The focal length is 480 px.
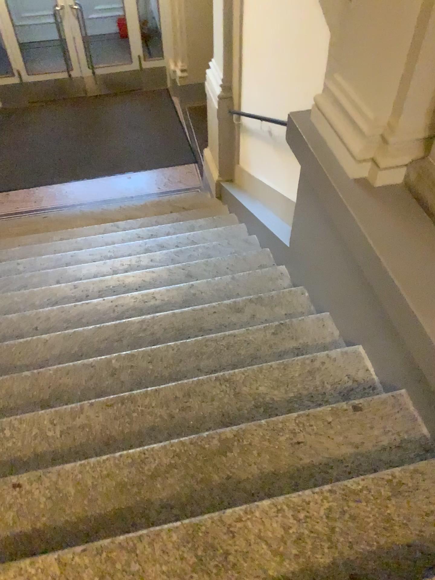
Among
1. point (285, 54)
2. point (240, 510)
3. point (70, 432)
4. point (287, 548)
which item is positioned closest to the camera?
point (287, 548)

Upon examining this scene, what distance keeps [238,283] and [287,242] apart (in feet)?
1.39

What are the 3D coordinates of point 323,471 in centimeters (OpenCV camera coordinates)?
(38, 66, 170)

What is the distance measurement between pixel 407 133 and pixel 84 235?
3.32 meters

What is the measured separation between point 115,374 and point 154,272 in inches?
49.7

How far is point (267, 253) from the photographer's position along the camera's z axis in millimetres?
3570

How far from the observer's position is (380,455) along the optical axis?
1724 millimetres

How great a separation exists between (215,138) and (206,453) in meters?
3.71

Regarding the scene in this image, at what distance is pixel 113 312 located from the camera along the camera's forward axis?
9.59 feet

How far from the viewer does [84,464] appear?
1726 mm

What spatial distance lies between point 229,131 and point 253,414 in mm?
3221

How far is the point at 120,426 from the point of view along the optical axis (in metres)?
1.99

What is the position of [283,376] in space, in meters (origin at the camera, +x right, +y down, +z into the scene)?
(0.30, 0.41, 2.15)

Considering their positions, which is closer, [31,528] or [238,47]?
[31,528]

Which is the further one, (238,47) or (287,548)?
(238,47)

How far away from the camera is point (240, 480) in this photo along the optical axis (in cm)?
169

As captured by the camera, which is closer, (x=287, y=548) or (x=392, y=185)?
(x=287, y=548)

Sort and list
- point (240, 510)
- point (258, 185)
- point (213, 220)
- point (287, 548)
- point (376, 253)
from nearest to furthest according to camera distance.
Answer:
point (287, 548) → point (240, 510) → point (376, 253) → point (258, 185) → point (213, 220)

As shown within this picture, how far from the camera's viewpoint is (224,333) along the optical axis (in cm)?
258

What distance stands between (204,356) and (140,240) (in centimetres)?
207

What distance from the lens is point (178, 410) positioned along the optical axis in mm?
2031

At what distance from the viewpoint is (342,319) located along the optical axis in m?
2.40

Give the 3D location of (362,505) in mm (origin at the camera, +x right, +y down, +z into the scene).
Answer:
(448, 679, 1472)
